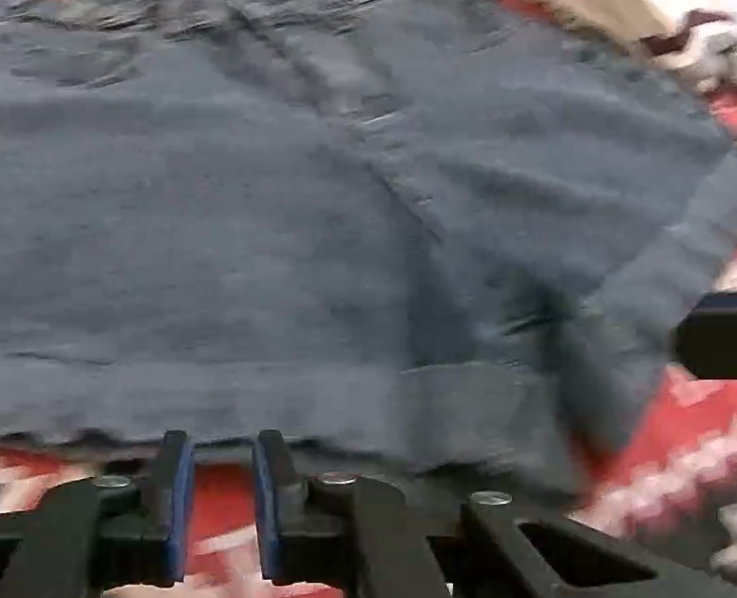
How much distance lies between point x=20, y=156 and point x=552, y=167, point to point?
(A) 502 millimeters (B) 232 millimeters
B
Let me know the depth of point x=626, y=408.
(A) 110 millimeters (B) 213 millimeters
B
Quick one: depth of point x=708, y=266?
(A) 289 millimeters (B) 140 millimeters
A
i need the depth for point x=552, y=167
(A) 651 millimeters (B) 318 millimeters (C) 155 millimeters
B
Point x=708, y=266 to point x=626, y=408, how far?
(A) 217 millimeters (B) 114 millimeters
B
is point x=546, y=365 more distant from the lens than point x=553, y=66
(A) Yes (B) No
B
